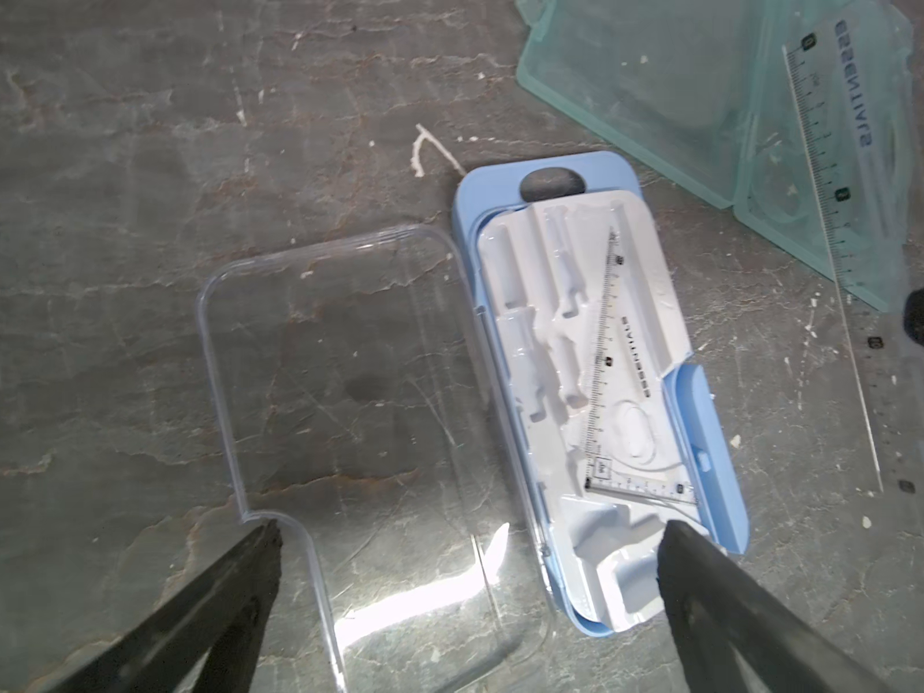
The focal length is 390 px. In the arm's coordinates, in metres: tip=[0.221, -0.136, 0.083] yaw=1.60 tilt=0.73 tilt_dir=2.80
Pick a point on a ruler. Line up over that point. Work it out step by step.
Ruler: pixel (623, 359)
Spot straight below the gripper: (417, 496)
Offset right in the image ≈ 0.092 m
Offset up in the image ≈ 0.054 m
Image right, in the arm's axes = (cos(yaw), sin(yaw)) = (cos(1.60), sin(1.60)) = (-0.029, 1.000)
Image up, in the arm's axes = (-sin(yaw), cos(yaw)) = (-1.000, -0.029)
Move = offset right × image right + offset up × image up = 0.092 × (-0.029, 1.000) + 0.054 × (-1.000, -0.029) = (-0.057, 0.090) m
Target = tip + move = (0.221, -0.136) + (-0.057, 0.090) = (0.164, -0.046) m
Length of the move = √((-0.057)² + 0.090²) = 0.107 m
Lined up before moving (within 0.02 m)? 0.107 ≥ 0.02, so no
